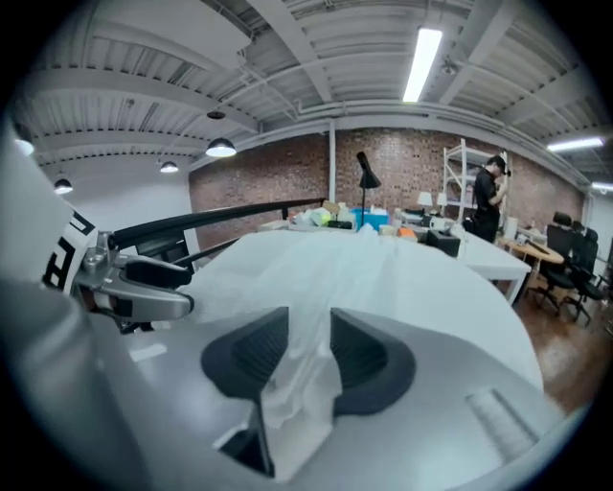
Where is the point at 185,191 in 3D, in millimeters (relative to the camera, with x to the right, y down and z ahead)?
(-4777, -1847, 4464)

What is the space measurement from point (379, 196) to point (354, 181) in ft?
1.783

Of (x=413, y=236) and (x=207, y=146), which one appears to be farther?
(x=207, y=146)

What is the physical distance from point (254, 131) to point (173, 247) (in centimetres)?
506.0

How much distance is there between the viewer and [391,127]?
203.8cm

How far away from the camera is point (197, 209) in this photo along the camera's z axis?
4727 mm

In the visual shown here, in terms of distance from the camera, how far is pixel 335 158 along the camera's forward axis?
2600 mm

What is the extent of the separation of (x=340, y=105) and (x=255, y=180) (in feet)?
8.383

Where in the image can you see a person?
(491,197)

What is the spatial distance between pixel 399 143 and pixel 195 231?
7.142 meters

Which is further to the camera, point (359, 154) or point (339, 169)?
point (339, 169)

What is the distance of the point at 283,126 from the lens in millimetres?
2839

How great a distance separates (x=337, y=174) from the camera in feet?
8.751

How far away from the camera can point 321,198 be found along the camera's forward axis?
106.00 inches

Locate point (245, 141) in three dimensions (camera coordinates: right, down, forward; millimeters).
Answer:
(-1548, -2414, 3018)

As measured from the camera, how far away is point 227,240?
435.8 cm

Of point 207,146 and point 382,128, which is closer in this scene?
point 382,128

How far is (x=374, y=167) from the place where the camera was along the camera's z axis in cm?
238.1
